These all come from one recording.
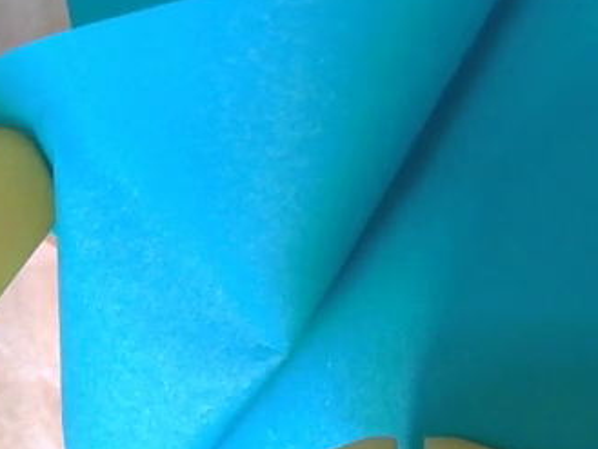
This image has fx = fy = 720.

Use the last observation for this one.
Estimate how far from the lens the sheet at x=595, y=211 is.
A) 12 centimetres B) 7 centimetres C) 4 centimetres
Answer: B
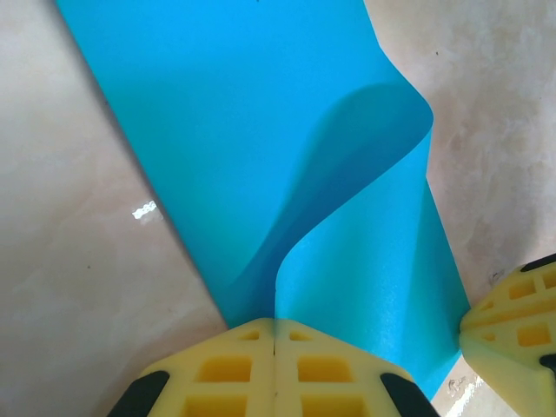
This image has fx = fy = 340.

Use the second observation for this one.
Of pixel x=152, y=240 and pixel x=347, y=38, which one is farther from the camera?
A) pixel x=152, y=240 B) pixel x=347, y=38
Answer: B
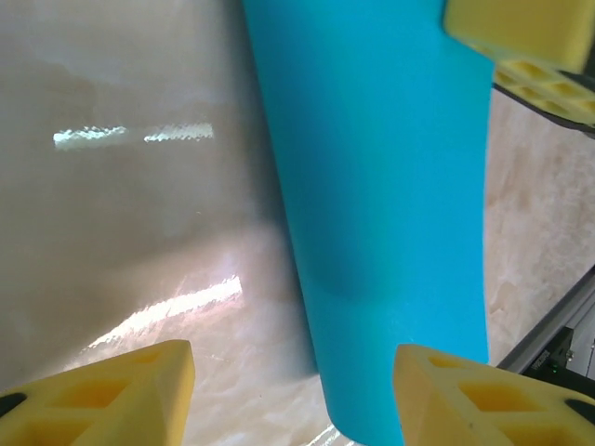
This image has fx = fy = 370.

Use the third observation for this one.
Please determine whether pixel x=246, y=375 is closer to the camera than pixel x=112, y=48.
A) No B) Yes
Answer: A
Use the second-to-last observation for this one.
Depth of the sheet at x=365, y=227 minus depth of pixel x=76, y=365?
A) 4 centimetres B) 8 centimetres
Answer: A
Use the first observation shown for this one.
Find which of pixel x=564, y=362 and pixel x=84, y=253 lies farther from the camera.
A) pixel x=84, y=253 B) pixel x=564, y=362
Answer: A
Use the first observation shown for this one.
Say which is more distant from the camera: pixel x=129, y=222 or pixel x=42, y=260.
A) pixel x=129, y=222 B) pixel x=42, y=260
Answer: B
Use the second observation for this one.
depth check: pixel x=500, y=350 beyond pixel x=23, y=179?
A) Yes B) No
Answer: A
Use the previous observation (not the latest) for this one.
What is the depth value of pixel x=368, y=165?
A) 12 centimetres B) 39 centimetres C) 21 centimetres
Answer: A
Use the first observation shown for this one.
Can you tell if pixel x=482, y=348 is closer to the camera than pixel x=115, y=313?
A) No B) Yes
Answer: B
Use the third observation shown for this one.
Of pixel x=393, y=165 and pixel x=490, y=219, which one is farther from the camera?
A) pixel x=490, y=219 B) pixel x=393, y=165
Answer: A
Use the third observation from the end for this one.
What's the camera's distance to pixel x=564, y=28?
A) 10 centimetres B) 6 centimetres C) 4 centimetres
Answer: B
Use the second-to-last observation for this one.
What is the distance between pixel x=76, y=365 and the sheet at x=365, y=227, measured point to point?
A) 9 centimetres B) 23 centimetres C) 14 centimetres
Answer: A
